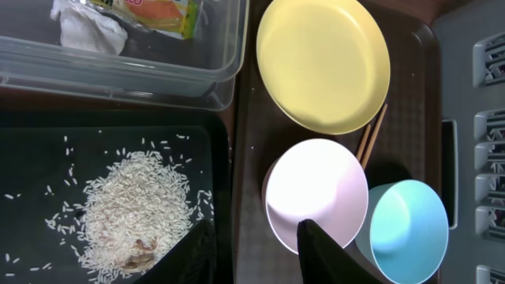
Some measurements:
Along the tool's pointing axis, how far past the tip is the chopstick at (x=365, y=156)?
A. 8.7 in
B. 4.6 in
A
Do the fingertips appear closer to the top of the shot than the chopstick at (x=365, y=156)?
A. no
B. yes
A
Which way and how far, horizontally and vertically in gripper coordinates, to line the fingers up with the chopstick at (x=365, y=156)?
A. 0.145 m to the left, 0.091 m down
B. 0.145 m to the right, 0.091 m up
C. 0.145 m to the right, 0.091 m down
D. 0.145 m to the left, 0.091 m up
C
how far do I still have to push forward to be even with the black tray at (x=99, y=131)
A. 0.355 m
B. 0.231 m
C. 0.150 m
C
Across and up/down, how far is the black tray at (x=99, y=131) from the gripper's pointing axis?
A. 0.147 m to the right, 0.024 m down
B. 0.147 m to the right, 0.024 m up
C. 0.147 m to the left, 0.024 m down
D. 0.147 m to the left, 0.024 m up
C
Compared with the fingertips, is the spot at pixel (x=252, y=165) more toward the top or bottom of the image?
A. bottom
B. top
B
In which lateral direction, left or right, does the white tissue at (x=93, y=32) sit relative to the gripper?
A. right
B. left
B
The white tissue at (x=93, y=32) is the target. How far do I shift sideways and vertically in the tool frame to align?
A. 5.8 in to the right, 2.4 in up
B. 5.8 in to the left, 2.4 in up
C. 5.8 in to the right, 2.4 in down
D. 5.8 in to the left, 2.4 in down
B
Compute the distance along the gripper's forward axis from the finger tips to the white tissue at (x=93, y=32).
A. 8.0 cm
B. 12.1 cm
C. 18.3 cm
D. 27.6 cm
C
